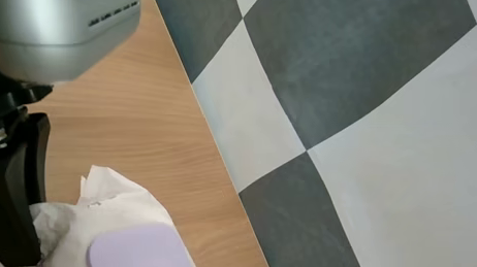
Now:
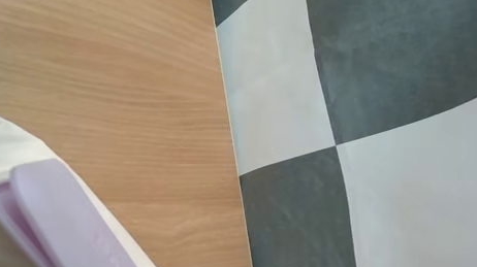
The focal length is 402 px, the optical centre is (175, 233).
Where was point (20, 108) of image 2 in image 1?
[68, 174]
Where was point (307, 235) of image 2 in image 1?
[303, 225]
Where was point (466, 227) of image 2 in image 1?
[415, 185]
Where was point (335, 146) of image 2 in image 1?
[306, 151]
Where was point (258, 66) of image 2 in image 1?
[232, 106]
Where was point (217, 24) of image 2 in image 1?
[191, 82]
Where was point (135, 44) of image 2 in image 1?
[136, 111]
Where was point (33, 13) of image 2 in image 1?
[62, 107]
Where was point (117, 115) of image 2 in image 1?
[135, 166]
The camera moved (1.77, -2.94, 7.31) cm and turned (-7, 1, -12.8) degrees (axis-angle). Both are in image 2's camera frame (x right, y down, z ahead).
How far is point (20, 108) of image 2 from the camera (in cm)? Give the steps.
Same point in image 1: (68, 174)
Lens distortion: small
Corrected for the turn = (68, 174) rotated by (7, -1, 12.8) degrees = (79, 99)
Parallax in x = 79 − 20 = 59 px
Pixels from centre = 79 − 175 = -96 px
Depth = (focal length × move right − pixels from centre × move ahead) ÷ parallax = (402 × 1.77 − (-96) × 7.31) ÷ 59 = (711.54 − (-701.76)) ÷ 59 = 1413.3 ÷ 59 = 24.0 cm
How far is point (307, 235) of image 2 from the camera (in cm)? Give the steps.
Same point in image 1: (303, 225)
Lens distortion: small
Corrected for the turn = (303, 225) rotated by (7, -1, 12.8) degrees = (300, 204)
Parallax in y = 204 − 235 = -31 px
Pixels from centre = 204 − 233 = -29 px
Depth = (focal length × move down − pixels from centre × move ahead) ÷ parallax = (402 × (-2.94) − (-29) × 7.31) ÷ (-31) = (-1181.88 − (-211.99)) ÷ (-31) = -969.89 ÷ (-31) = 31.3 cm
